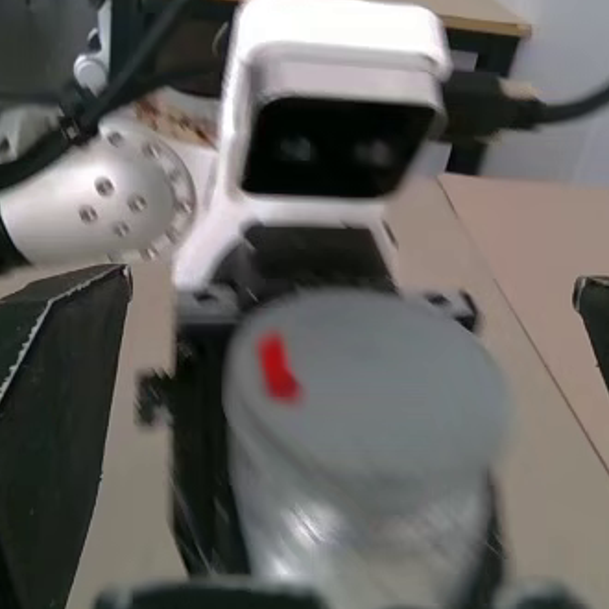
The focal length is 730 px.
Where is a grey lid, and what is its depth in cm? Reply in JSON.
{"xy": [386, 414], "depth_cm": 11.0}
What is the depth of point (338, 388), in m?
0.114
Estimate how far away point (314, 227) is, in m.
0.188
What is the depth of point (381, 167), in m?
0.170
